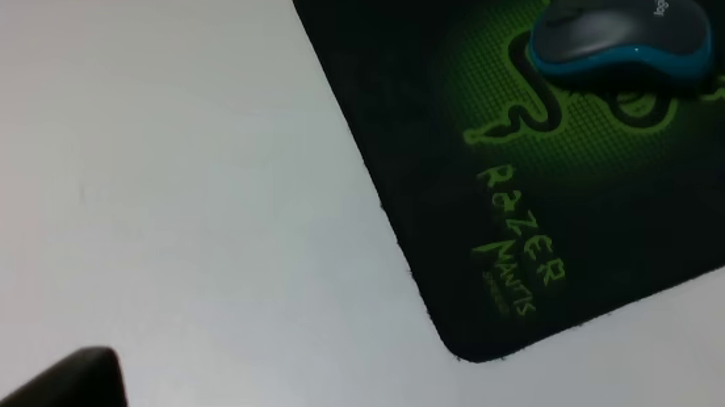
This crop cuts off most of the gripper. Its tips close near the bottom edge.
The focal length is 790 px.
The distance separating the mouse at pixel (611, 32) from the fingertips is 33.0 centimetres.
